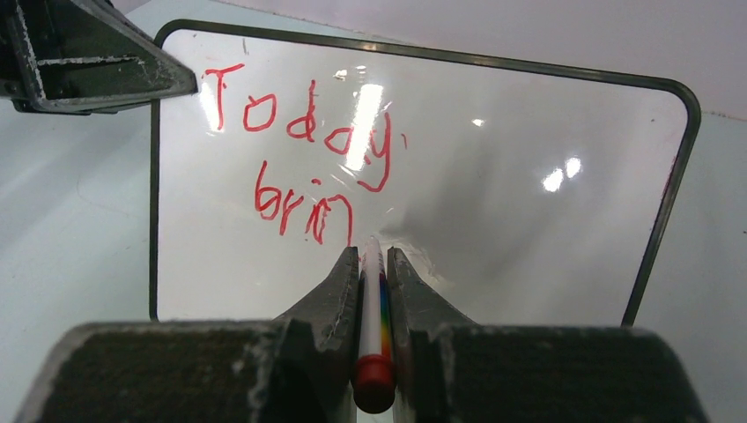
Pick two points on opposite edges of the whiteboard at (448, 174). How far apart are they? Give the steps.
Physical size ~ 29.8 cm
Endpoints: (152, 170), (680, 178)
Apparent size = sqrt((680 - 152)**2 + (178 - 170)**2) = 528 px
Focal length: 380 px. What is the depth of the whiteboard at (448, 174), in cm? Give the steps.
Distance = focal length * physical size / apparent size = 380 * 29.8 / 528 = 21.4 cm
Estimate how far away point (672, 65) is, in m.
0.452
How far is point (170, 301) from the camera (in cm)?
25.4
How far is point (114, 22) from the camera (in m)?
0.206
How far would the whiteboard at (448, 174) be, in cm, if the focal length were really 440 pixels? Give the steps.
Distance = focal length * physical size / apparent size = 440 * 29.8 / 528 = 24.8 cm
